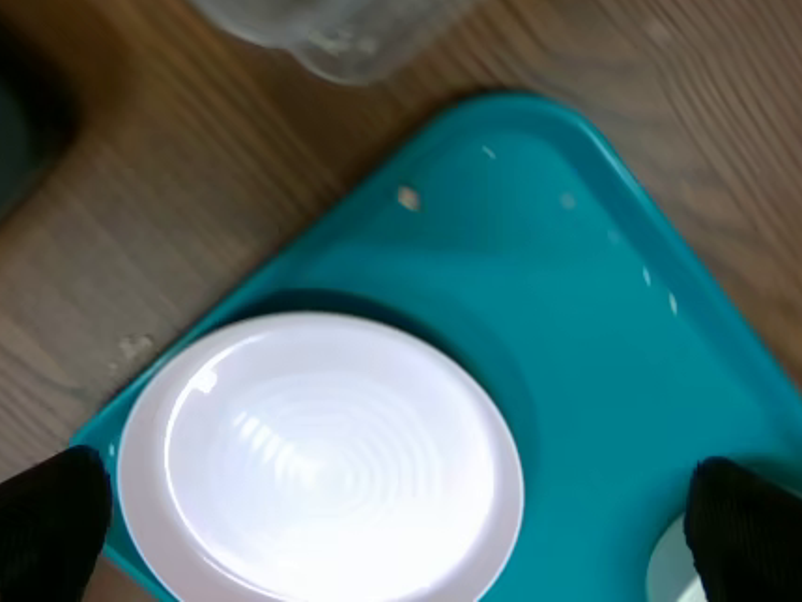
how much left or right till im lined up with the large white round plate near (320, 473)
Answer in a sentence.
Answer:
Relative to the jaws, the side-to-side position of the large white round plate is 3.8 centimeters to the left.
Along the gripper's forward direction, how far do the fingertips have left to the large white round plate? Answer in a sentence.
Answer:
The along-axis distance from the fingertips to the large white round plate works out to 14.9 centimeters.
